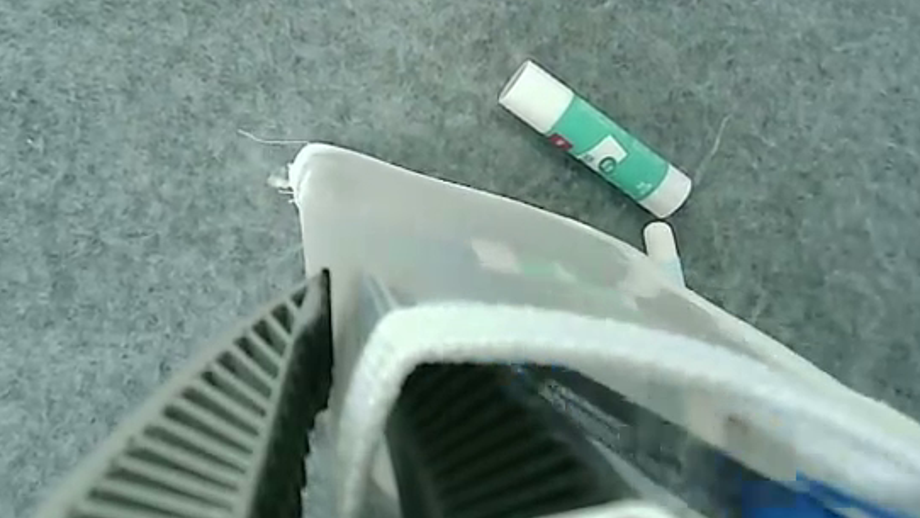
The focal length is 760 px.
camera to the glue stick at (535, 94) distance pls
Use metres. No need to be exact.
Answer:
0.27 metres
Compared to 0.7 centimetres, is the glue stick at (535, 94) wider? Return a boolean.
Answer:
True
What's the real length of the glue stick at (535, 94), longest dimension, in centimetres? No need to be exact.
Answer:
8 centimetres
